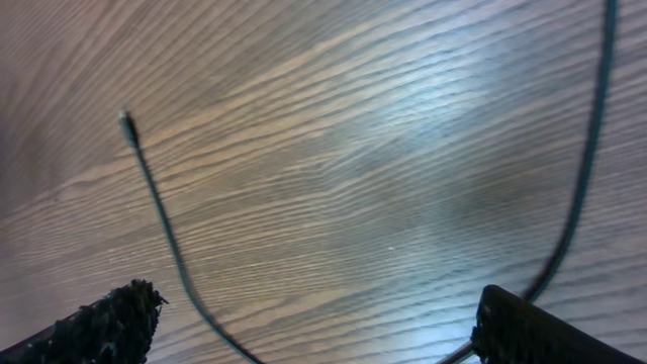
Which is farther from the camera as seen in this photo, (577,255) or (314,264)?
(314,264)

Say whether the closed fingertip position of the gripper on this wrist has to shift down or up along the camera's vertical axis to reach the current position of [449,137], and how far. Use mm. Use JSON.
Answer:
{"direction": "up", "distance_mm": 60}

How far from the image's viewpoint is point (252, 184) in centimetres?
25.0

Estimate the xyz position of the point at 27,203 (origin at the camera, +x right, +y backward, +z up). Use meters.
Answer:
(-0.339, -0.377, -0.027)

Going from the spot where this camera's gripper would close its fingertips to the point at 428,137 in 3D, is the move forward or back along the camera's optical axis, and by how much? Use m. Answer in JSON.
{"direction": "forward", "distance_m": 0.100}

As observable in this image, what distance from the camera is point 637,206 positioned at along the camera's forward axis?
0.16 meters

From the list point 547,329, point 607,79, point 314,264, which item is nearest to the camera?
point 547,329

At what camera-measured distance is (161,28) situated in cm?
25.7

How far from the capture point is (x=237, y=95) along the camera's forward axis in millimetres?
241

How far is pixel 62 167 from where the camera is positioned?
0.34 meters

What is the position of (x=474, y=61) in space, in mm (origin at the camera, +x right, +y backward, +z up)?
(84, -178, 65)

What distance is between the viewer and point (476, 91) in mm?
181

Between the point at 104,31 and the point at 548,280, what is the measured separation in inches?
14.92

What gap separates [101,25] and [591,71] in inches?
13.96

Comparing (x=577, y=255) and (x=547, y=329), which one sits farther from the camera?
(x=577, y=255)

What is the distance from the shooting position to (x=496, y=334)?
8.6 centimetres

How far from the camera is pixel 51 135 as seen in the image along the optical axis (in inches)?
13.25

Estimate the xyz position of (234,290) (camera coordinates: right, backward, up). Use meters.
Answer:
(-0.073, -0.276, -0.093)

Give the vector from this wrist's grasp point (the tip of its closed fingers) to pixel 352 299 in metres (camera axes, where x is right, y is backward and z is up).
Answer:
(0.023, -0.139, -0.050)

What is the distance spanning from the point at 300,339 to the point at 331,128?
0.17 meters

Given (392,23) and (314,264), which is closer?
(392,23)

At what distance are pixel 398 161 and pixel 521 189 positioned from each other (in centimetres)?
6.9

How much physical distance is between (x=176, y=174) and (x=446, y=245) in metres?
0.22

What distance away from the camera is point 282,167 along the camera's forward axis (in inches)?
9.32

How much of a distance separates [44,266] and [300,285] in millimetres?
342

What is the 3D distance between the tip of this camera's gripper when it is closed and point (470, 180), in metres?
0.13

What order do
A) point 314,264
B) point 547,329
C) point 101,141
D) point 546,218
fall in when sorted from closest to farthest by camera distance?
1. point 547,329
2. point 546,218
3. point 314,264
4. point 101,141
